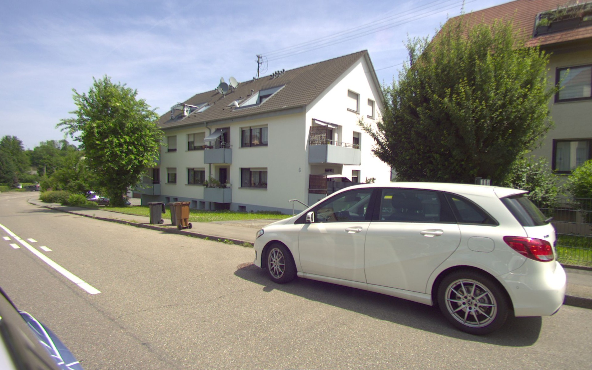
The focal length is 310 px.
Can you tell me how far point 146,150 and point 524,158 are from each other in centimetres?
2278

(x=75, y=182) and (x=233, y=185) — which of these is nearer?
(x=233, y=185)

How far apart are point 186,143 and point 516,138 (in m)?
22.7

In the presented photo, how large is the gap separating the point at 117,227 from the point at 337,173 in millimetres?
12967

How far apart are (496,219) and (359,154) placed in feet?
54.6

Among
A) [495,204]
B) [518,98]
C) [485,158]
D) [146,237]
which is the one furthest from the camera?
[146,237]

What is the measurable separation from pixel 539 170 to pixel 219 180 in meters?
19.1

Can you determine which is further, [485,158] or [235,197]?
[235,197]

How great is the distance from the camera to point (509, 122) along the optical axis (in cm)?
706

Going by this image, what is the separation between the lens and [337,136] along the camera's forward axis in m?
20.1

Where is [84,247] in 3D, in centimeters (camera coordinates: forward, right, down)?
(855, -576, 171)

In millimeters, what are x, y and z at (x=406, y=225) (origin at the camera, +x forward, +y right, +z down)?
(3596, 1348, 474)

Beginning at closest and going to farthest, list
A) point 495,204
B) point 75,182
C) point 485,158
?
point 495,204, point 485,158, point 75,182

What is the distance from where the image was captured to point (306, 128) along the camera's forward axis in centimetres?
1719

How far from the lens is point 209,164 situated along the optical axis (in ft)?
70.7

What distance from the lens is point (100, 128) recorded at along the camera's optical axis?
2123cm

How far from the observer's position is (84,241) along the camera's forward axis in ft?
31.3

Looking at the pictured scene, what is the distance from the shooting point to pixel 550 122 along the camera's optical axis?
23.9ft

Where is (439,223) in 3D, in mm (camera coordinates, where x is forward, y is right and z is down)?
(3455, 1664, 435)

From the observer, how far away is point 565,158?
1172 centimetres

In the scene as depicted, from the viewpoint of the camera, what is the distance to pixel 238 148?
20.7 m

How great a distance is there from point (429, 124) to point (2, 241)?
13276 millimetres

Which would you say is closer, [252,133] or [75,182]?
[252,133]
